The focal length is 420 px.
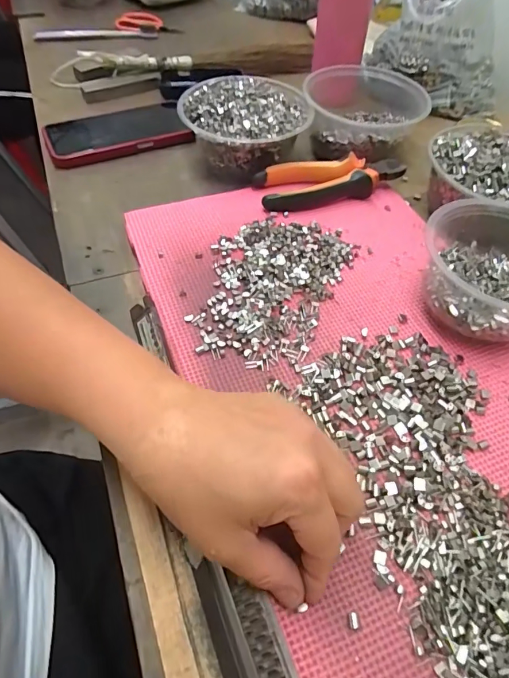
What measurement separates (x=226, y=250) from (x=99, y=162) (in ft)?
0.70

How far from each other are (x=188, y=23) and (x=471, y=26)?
513 millimetres

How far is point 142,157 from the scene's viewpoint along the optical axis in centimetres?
48.2

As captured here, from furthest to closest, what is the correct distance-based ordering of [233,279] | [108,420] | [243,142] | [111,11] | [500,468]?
[111,11]
[243,142]
[233,279]
[500,468]
[108,420]

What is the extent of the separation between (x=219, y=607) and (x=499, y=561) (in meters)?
0.15

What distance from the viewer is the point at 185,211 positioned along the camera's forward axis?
15.81 inches

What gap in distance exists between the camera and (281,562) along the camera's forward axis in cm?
20.4

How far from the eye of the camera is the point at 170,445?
18.5 centimetres

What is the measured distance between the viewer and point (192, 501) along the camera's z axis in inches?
7.13

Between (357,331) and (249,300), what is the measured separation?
0.09 m

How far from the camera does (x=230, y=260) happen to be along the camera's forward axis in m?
0.36

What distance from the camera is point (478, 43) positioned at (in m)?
0.53

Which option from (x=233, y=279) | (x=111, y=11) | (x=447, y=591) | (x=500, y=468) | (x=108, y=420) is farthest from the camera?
(x=111, y=11)

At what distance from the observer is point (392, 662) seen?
20.7 cm

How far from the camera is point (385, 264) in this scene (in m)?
0.37

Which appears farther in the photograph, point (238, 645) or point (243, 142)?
point (243, 142)

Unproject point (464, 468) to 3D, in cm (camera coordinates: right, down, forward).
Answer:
(13.1, 8.1, 26.3)

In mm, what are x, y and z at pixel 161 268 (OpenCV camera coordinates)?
(-79, -60, 357)

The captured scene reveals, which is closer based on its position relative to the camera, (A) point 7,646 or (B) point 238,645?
(B) point 238,645

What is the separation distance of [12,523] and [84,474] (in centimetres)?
10.3

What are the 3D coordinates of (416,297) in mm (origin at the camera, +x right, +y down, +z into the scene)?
(134, -34, 350)

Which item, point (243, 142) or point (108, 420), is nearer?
point (108, 420)

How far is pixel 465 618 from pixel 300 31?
878mm
